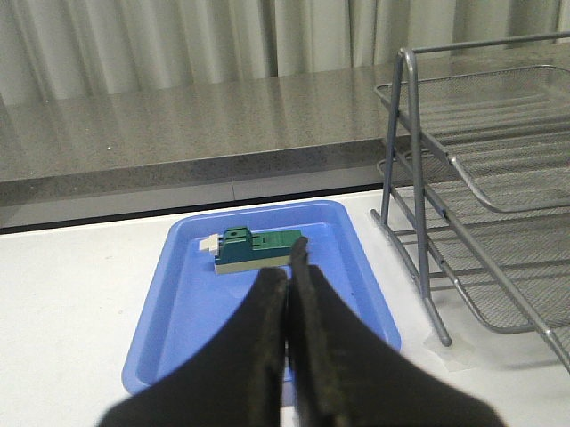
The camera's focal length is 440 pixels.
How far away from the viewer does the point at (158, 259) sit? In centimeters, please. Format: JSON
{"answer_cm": 63.0}
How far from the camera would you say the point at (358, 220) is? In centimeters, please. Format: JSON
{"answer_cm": 66.9}
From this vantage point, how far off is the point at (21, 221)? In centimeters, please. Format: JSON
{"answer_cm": 74.4}
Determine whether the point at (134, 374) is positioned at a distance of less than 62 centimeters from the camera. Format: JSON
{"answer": true}
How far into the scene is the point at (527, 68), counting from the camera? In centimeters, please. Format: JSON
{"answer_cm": 63.9}
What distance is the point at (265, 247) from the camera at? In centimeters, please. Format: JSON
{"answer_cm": 56.5}
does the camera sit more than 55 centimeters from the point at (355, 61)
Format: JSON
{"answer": true}
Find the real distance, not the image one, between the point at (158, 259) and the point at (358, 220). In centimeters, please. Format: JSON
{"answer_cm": 30.1}
